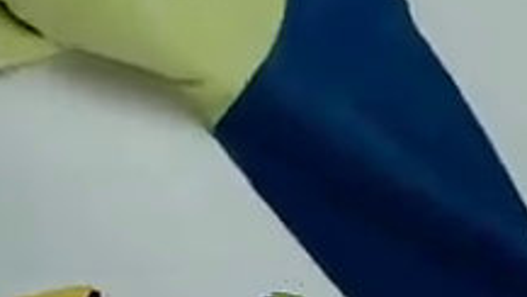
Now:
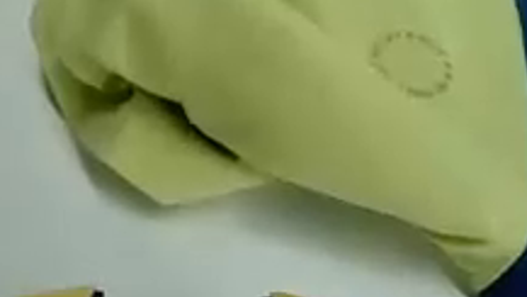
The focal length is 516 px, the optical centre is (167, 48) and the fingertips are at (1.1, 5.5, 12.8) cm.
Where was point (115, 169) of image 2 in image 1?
out of view
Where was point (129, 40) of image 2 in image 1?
out of view
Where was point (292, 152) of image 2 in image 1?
[83, 32]
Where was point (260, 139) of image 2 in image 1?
[61, 24]
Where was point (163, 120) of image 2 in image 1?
out of view
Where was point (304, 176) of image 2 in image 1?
[84, 42]
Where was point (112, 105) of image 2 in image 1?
out of view
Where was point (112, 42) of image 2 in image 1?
out of view
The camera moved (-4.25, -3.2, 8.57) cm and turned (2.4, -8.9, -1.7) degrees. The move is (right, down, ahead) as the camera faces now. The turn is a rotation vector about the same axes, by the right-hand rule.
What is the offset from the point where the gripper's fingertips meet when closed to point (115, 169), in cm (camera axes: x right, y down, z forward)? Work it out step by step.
In image 1: out of view, so can't triangulate
Estimated depth ≈ 16.1 cm
Right of the camera = (x − centre x) × depth / focal length = (115 − 167) × 16.1 / 516 = -1.6 cm
Down from the camera = (y − centre y) × depth / focal length = (169 − 48) × 16.1 / 516 = 3.8 cm
Offset = (right, down, depth) − fingertips = (-1.6, 3.8, 16.1) − (1.1, 5.5, 12.8) = (-2.7, -1.7, 3.3) cm
Would closing now pinch that exact spot? no
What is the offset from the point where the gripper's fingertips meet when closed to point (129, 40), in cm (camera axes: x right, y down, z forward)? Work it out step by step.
In image 1: out of view, so can't triangulate
Estimated depth ≈ 15.8 cm
Right of the camera = (x − centre x) × depth / focal length = (129 − 167) × 15.8 / 516 = -1.2 cm
Down from the camera = (y − centre y) × depth / focal length = (40 − 48) × 15.8 / 516 = -0.2 cm
Offset = (right, down, depth) − fingertips = (-1.2, -0.2, 15.8) − (1.1, 5.5, 12.8) = (-2.3, -5.7, 3.0) cm
Would closing now pinch that exact spot? no
